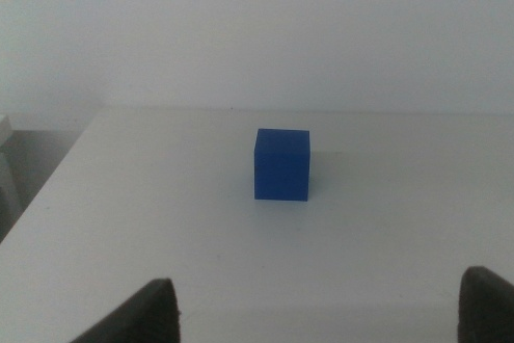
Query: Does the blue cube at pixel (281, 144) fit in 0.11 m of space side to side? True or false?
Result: True
